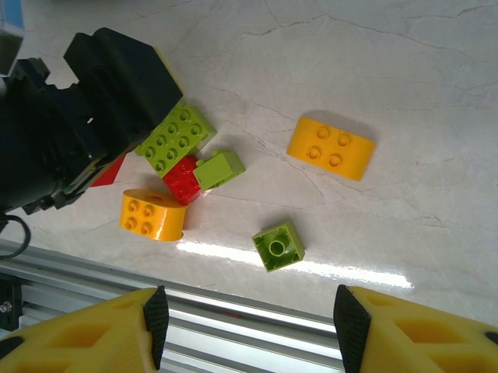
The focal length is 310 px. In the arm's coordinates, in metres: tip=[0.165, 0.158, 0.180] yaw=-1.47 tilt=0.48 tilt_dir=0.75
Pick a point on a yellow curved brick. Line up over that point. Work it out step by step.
Yellow curved brick: pixel (343, 153)
Where the gripper would land: (311, 213)
Offset right in the image: about 0.025 m
Offset up in the image: about 0.050 m
Image right, in the arm's axes = (cos(yaw), sin(yaw)) = (cos(-1.47), sin(-1.47)) = (0.101, -0.995)
Image up, in the arm's axes = (-sin(yaw), cos(yaw)) = (0.995, 0.101)
Move = offset right * image right + offset up * image up = 0.025 * (0.101, -0.995) + 0.050 * (0.995, 0.101) = (0.052, -0.020) m
New position = tip + move = (0.165, 0.158) + (0.052, -0.020) = (0.217, 0.138) m
Length of the move = sqrt(0.052^2 + (-0.020)^2) = 0.056 m
Lined up already (within 0.02 m)? 0.056 >= 0.02, so no
